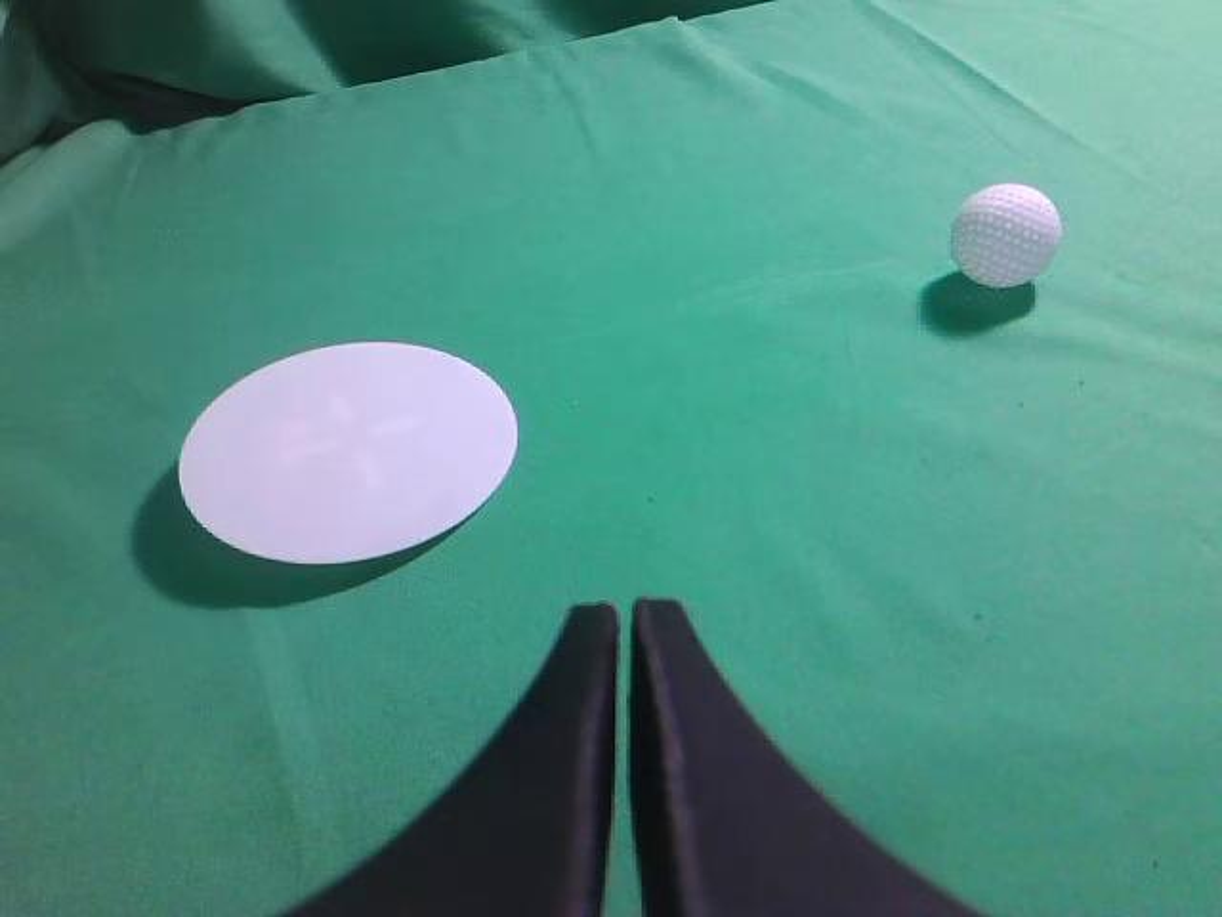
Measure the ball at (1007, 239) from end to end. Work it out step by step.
Real span ≈ 4.0 cm
Endpoints: (1007, 184), (1007, 289)
Span in the image = 289 - 184 = 105 px
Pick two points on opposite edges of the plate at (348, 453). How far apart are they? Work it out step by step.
Real span ≈ 11.8 cm
Endpoints: (180, 476), (518, 428)
Span in the image = sqrt((518 - 180)^2 + (476 - 428)^2) = 341 px
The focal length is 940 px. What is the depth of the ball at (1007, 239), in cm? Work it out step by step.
Distance from the camera = focal length * real span / span in the image = 940 * 4.0 / 105 = 35.8 cm
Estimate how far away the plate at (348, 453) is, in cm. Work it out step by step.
Distance from the camera = focal length * real span / span in the image = 940 * 11.8 / 341 = 32.5 cm
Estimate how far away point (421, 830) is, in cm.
7.0
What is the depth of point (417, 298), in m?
0.43
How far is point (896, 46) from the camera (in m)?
0.59
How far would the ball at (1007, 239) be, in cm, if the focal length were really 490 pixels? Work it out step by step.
Distance from the camera = focal length * real span / span in the image = 490 * 4.0 / 105 = 18.7 cm
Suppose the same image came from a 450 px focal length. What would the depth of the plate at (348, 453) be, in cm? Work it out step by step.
Distance from the camera = focal length * real span / span in the image = 450 * 11.8 / 341 = 15.6 cm
